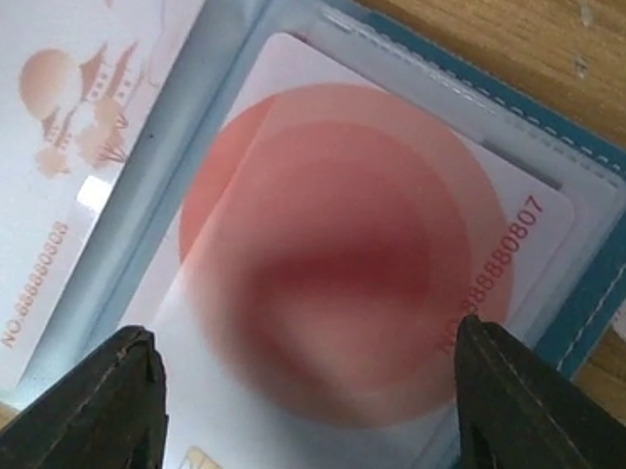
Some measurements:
1. Determine whether the gripper lies to the right or left of the card holder at (76, 36) in image coordinates.
[A] left
[B] right
[B] right
2. is the pale credit card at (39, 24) right of your jaws?
[A] Yes
[B] No
[B] No
3. Considering only up and down in the image, which one takes the gripper away from the pale credit card?
[A] up
[B] down
[B] down
